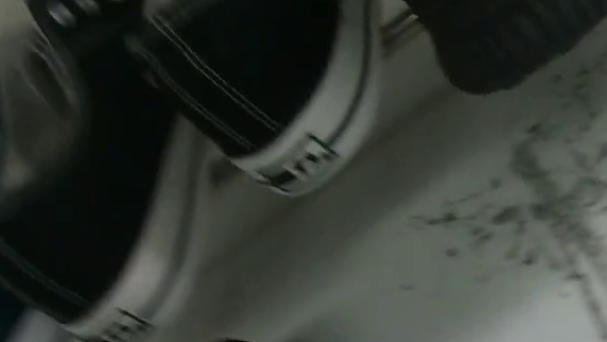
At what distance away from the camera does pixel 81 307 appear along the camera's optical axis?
0.42 meters

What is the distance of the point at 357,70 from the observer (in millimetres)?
389

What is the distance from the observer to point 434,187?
47.1 centimetres

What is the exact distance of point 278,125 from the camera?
37.7 centimetres

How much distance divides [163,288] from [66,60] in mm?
107

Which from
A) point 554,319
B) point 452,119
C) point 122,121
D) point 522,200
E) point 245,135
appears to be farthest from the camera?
point 452,119

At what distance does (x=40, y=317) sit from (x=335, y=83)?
19.4 centimetres

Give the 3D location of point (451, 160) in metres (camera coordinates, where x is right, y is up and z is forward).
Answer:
(0.072, 0.005, 0.473)

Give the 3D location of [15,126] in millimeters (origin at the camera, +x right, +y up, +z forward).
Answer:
(-128, 19, 471)

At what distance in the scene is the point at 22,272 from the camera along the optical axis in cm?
40.8

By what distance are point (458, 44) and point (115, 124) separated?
0.579 ft

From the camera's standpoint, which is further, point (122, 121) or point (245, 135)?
point (122, 121)

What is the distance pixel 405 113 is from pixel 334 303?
0.398 ft

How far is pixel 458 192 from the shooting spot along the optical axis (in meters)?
0.45

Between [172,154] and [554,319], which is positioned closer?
[554,319]

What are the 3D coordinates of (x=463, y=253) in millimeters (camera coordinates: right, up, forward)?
(70, -36, 419)

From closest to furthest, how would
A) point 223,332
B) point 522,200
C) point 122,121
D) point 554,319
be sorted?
point 554,319 → point 522,200 → point 122,121 → point 223,332

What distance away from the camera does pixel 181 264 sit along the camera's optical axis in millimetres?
428

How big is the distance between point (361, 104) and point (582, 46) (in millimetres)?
126

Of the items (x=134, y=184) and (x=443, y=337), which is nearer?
(x=443, y=337)

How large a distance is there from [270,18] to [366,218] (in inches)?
6.34

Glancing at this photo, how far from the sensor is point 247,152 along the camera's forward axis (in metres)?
0.39

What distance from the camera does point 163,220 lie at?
0.43 meters
